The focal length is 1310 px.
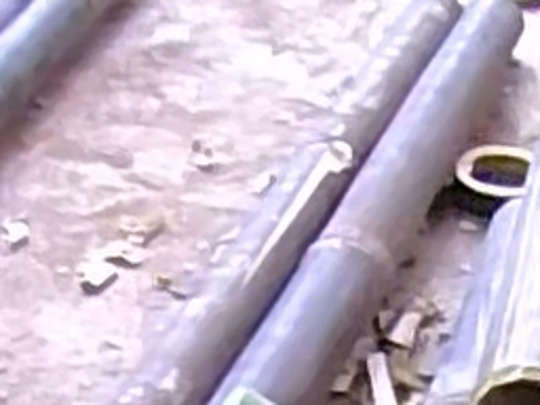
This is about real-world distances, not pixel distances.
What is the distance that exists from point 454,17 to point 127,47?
293 millimetres

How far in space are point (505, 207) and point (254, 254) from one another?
0.630 ft

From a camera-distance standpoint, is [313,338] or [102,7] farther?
[102,7]

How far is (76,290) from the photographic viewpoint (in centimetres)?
91.3

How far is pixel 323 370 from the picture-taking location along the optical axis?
84.4cm

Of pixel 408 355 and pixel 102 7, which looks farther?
pixel 102 7

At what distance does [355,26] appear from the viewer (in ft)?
3.973

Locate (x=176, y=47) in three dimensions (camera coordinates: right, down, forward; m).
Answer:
(-0.084, -0.140, 1.186)

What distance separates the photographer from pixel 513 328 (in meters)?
0.693

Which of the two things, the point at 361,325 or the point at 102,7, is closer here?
the point at 361,325

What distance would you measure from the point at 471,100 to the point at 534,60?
0.493ft

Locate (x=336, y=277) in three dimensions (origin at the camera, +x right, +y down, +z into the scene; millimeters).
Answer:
(43, 48, 854)

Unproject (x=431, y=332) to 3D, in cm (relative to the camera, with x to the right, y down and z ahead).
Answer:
(10.5, 8.4, 85.6)

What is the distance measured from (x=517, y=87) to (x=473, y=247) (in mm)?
245

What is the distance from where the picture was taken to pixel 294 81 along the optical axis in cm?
115.6

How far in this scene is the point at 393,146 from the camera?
3.134ft

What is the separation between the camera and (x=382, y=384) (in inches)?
32.65

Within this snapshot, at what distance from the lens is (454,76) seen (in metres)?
1.026

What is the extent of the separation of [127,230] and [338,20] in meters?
0.369

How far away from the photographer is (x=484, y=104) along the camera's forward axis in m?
1.072

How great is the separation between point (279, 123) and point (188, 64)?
12.0 centimetres
